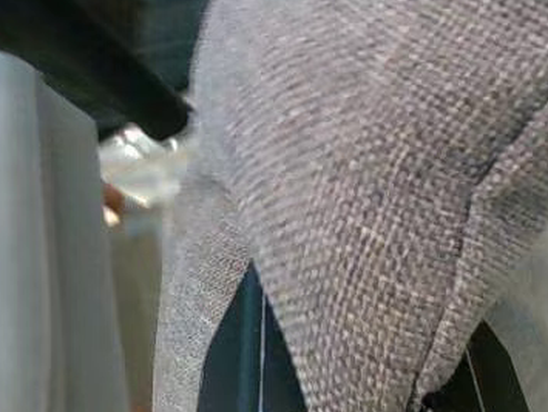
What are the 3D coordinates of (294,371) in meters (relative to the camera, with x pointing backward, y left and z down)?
(-0.068, -0.002, 0.017)

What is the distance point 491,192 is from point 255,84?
3.1 cm

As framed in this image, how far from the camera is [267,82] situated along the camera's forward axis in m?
0.073

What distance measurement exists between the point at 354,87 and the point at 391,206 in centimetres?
1.3

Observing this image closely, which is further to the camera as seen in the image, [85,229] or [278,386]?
[85,229]

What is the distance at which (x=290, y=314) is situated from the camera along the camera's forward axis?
0.220ft

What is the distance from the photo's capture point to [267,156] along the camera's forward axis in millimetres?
71

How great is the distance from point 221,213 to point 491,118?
6.9 cm

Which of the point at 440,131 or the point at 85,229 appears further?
the point at 85,229

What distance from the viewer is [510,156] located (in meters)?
0.060

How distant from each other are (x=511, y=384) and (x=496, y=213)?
21mm

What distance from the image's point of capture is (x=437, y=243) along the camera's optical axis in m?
0.062

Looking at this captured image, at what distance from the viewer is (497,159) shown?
0.198 feet

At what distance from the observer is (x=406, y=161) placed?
0.061 m

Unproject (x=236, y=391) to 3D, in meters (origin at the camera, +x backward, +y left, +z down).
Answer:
(-0.067, 0.004, 0.019)

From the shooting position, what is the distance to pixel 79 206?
2.677 feet

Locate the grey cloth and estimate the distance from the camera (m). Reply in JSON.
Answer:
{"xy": [411, 162], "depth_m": 0.061}
